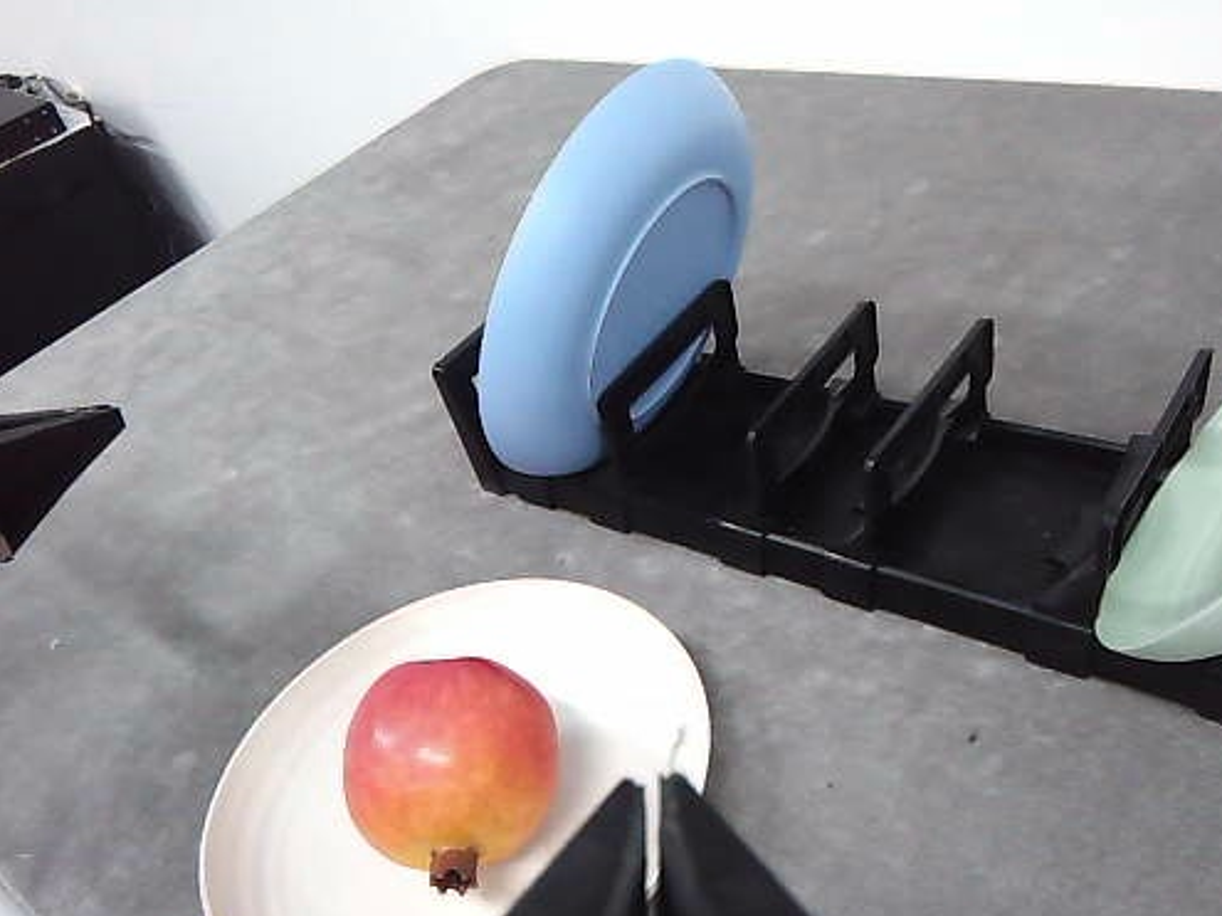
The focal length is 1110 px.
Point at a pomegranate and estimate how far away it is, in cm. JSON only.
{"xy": [450, 764], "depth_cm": 37.7}
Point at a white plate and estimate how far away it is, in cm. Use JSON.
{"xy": [309, 907], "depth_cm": 41.4}
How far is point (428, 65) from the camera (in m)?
1.159
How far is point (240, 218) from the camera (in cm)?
162.6
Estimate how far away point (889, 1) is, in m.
0.818
